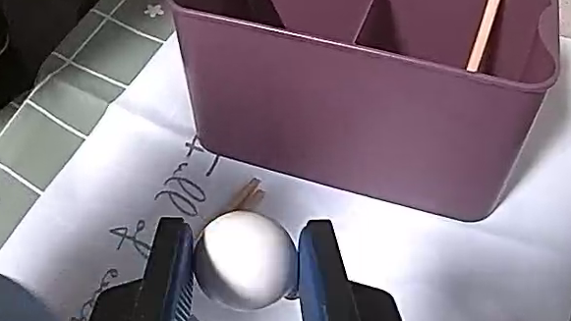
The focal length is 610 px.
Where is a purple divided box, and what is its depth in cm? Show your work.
Position in the image: (360, 98)
Opposite edges: (177, 33), (540, 105)
Size in pixels = sqrt((540 - 177)^2 + (105 - 33)^2) = 370 px
Actual size: about 17.7 cm
Depth = focal length * actual size / size in pixels = 610 * 17.7 / 370 = 29.2 cm
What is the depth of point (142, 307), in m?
0.088
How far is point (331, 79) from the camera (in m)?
0.281
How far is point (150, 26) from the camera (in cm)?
44.2
